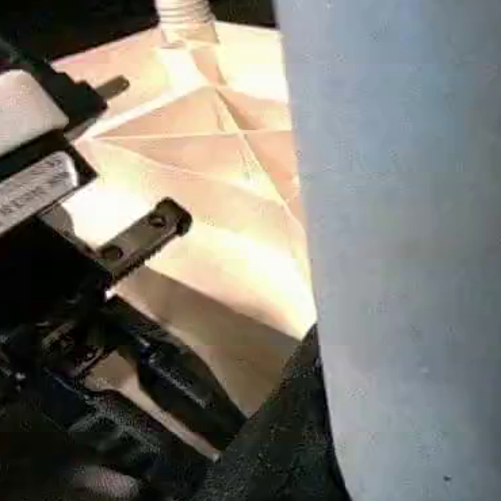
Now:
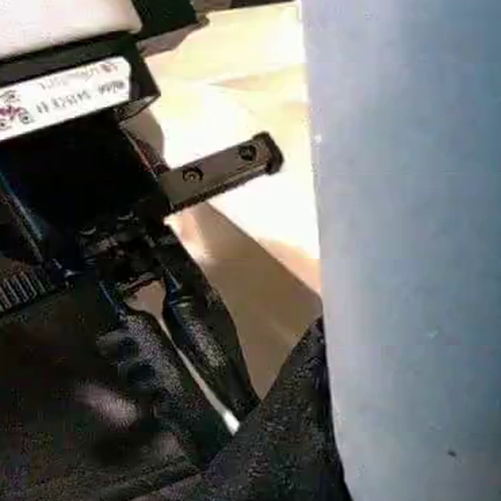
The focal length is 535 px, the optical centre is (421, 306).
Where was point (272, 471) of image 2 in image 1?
on the gripper
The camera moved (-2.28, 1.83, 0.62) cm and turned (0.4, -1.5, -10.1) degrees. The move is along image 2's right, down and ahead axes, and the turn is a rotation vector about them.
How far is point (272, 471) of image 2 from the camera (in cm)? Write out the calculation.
Match in image 1: it moves with the camera, so can't triangulate
Depth by eye ≈ 6.6 cm
